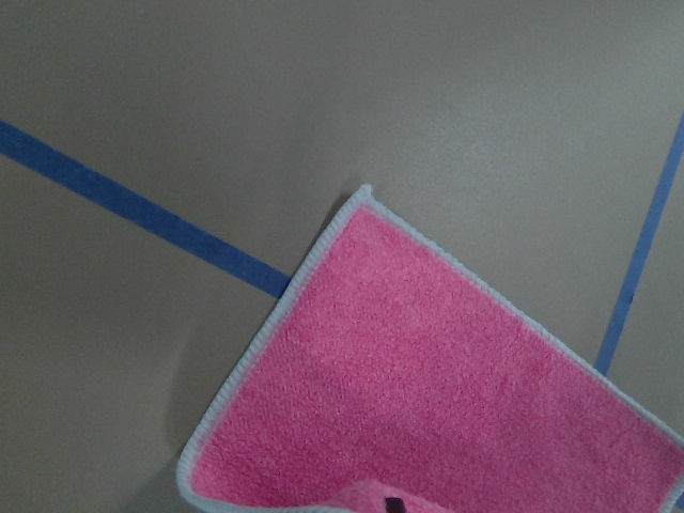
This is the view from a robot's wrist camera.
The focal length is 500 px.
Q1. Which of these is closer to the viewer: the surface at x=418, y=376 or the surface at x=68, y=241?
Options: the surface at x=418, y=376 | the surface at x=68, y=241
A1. the surface at x=68, y=241

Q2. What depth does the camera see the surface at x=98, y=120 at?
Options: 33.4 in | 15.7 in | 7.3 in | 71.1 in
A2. 7.3 in

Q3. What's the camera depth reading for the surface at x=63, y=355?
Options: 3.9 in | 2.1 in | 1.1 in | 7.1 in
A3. 7.1 in

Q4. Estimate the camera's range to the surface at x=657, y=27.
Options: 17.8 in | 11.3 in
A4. 11.3 in

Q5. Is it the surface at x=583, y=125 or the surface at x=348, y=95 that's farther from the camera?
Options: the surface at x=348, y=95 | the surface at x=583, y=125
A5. the surface at x=583, y=125

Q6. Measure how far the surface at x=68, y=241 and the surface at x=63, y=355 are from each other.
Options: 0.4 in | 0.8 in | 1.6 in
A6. 1.6 in

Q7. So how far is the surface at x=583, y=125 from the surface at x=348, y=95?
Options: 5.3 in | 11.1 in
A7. 5.3 in

